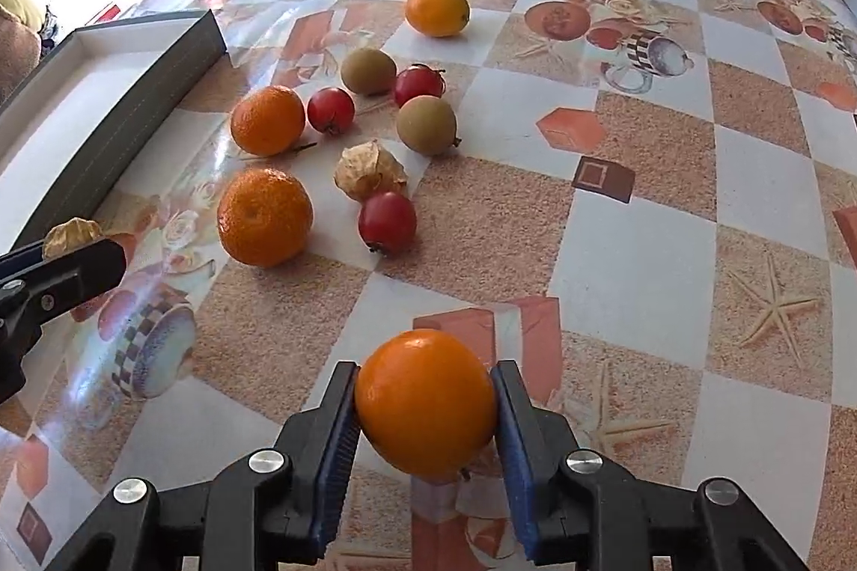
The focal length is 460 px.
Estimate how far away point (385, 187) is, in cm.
17.4
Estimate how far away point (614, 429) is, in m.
0.131
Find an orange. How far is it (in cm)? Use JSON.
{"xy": [423, 391], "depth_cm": 9.5}
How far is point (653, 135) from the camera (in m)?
0.193
